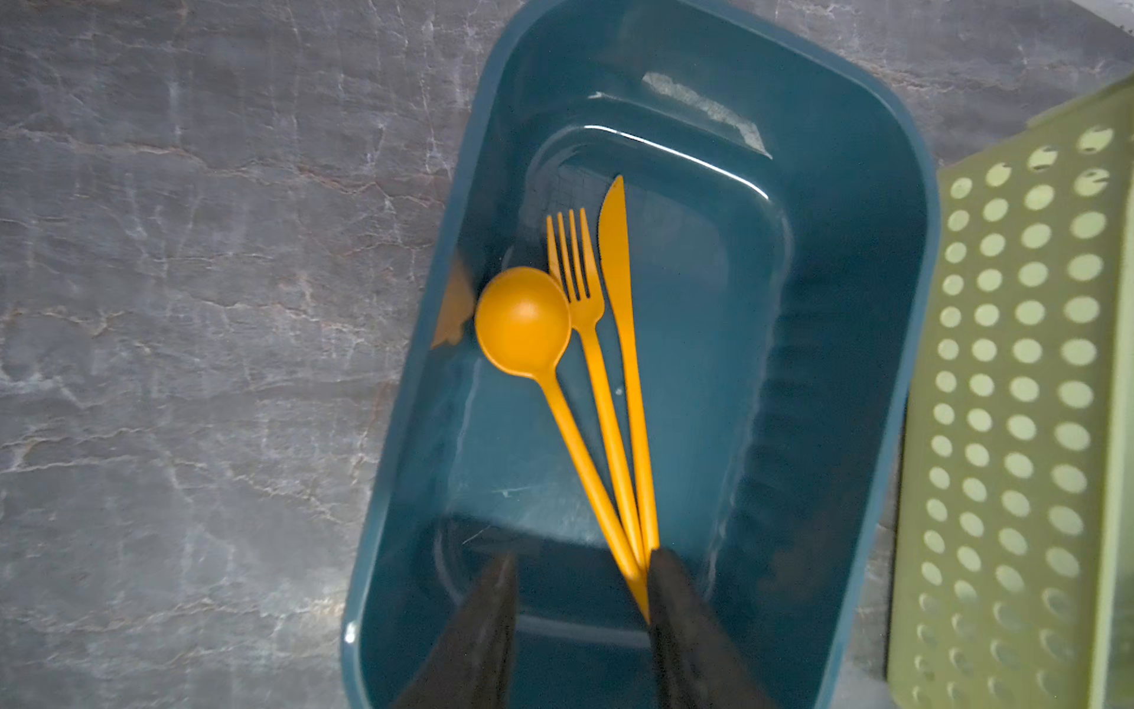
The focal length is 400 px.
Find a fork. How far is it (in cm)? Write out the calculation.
Position in the image: (580, 284)
Opposite edges: (561, 212), (632, 549)
Span in pixels = √((632 - 561)² + (549 - 212)²) = 344 px
Physical span ≈ 14.8 cm
Distance from the camera = focal length · physical span / span in pixels = 400 · 14.8 / 344 = 17.2 cm
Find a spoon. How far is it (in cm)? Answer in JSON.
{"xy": [521, 308], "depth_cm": 16.0}
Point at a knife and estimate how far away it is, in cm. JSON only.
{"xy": [612, 215], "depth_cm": 18.5}
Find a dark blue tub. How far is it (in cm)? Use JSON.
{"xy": [769, 156], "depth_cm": 17.2}
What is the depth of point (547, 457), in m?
0.18
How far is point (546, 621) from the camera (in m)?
0.19
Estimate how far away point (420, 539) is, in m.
0.16
